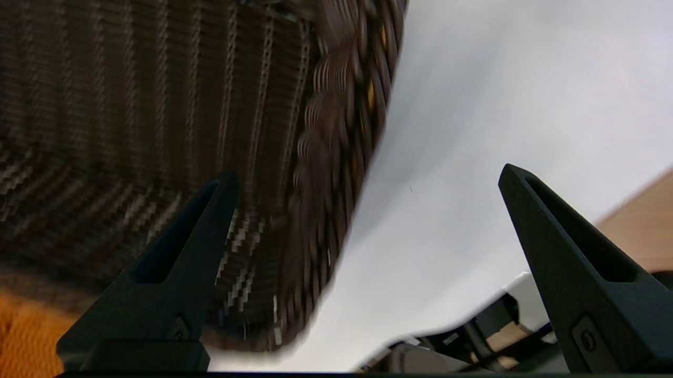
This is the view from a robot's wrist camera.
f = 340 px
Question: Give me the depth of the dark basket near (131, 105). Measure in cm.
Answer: 26.0

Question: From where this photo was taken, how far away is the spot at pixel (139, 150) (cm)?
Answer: 27.1

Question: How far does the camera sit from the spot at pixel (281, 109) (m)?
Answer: 0.246

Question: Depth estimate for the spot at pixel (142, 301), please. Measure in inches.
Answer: 2.8

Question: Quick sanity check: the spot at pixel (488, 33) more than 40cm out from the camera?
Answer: No

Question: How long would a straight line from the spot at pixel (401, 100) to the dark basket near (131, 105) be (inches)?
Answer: 8.1

